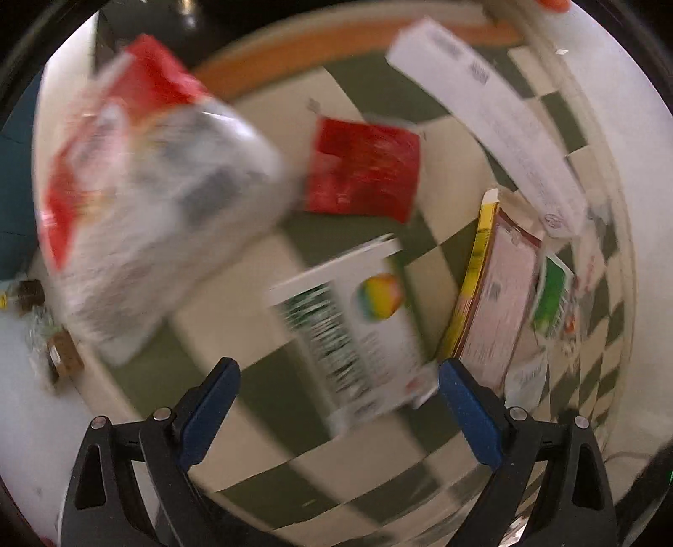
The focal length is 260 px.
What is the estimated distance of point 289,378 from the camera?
0.458ft

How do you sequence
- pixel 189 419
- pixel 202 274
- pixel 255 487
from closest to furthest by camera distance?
pixel 189 419 < pixel 202 274 < pixel 255 487

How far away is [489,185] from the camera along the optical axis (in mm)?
158

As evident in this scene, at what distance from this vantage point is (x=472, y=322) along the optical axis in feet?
0.48

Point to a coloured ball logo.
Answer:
(381,297)

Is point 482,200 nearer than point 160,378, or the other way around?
point 160,378

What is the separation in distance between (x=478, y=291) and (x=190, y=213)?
169mm

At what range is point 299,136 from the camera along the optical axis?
128 millimetres

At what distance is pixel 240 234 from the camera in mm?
120

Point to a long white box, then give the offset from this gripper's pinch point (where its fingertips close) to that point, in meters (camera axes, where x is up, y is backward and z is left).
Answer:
[496,122], offset (0.159, -0.007, -0.118)

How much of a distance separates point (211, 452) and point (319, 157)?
200 mm

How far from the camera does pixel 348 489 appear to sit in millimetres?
158

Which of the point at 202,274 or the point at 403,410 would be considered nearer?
the point at 202,274

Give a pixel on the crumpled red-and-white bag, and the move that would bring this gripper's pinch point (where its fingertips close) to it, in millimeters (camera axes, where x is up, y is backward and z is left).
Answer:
(143, 211), offset (73, 34, 98)

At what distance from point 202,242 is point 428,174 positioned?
0.14 m

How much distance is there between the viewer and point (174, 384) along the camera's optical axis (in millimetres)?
125

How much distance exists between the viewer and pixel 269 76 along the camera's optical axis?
0.12 metres

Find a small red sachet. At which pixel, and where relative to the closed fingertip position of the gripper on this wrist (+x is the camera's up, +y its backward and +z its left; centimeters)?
(366,168), offset (10.2, -0.4, -1.5)

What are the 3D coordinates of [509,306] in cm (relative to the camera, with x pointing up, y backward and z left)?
(-1.4, -15.0, -11.6)

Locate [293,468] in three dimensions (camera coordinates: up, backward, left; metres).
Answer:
(-0.127, -0.146, 0.033)

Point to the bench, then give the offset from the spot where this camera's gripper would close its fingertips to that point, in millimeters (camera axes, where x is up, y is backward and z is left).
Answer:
(261, 404), offset (-35, -7, 47)

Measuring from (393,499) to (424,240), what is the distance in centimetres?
22.2

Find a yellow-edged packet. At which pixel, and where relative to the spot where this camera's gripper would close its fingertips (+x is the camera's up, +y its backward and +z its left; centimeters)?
[496,295], offset (2.9, -1.8, -10.4)
